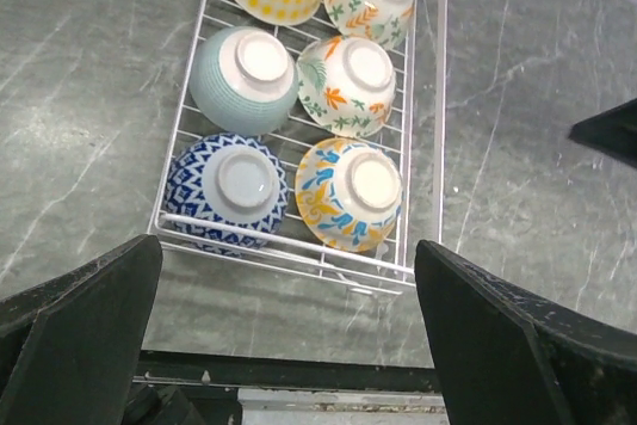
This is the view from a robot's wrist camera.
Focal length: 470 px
Euclidean distance to the rack seen at x=377, y=263 from fingertips - 346mm
Euclidean distance to the leaf-patterned bowl seen at x=345, y=73 from fingertips - 350mm
